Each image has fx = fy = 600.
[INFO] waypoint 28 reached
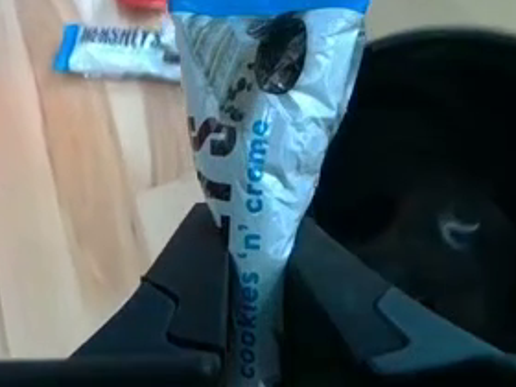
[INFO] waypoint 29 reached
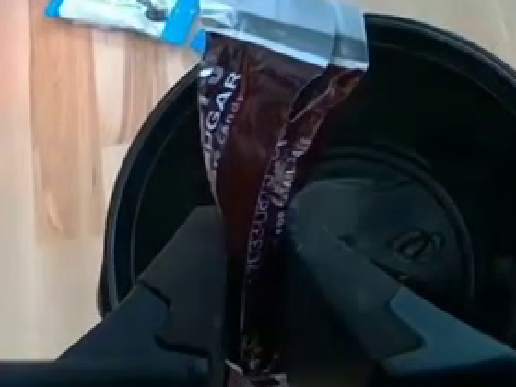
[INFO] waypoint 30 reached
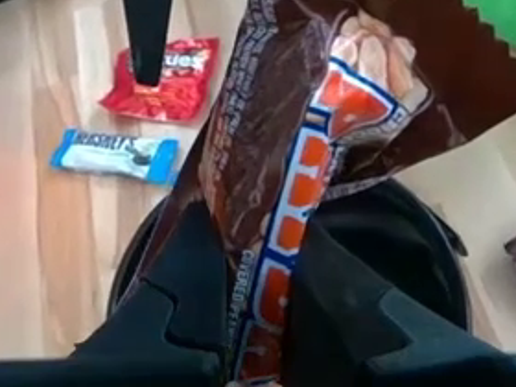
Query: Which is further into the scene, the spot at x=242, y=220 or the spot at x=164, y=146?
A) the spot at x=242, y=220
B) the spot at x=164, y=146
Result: B) the spot at x=164, y=146
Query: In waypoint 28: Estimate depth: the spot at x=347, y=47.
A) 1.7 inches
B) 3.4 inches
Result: B) 3.4 inches
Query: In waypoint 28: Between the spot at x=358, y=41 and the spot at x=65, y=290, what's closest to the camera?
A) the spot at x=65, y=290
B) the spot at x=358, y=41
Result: B) the spot at x=358, y=41
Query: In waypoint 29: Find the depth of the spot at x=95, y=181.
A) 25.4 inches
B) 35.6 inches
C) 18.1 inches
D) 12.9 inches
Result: D) 12.9 inches
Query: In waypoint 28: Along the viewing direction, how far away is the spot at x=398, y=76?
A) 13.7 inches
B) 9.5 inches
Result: B) 9.5 inches
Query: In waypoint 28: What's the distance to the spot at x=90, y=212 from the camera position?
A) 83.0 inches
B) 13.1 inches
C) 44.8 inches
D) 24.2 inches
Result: B) 13.1 inches
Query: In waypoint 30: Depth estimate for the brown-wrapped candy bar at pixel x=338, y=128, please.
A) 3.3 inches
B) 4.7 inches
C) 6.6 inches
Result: A) 3.3 inches
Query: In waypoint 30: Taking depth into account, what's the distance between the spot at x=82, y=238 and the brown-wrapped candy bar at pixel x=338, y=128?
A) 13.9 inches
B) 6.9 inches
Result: A) 13.9 inches
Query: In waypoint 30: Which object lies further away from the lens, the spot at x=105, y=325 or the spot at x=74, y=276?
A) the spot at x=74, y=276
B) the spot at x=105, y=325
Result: A) the spot at x=74, y=276
